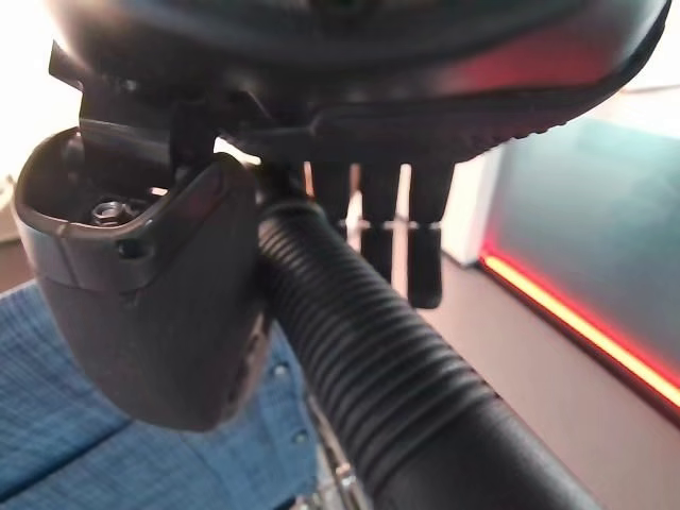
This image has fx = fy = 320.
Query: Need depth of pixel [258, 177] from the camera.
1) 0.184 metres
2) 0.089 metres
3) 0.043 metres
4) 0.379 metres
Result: 2) 0.089 metres
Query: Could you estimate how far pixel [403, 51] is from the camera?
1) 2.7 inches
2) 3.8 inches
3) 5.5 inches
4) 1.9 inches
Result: 4) 1.9 inches
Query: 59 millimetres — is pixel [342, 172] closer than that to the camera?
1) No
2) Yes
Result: 1) No
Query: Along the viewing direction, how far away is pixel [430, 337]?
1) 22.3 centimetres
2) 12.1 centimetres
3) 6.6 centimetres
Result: 3) 6.6 centimetres
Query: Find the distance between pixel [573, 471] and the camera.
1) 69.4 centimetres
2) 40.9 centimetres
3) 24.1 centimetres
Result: 1) 69.4 centimetres
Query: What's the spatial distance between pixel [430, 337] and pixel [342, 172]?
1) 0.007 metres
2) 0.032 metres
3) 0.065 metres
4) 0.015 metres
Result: 3) 0.065 metres
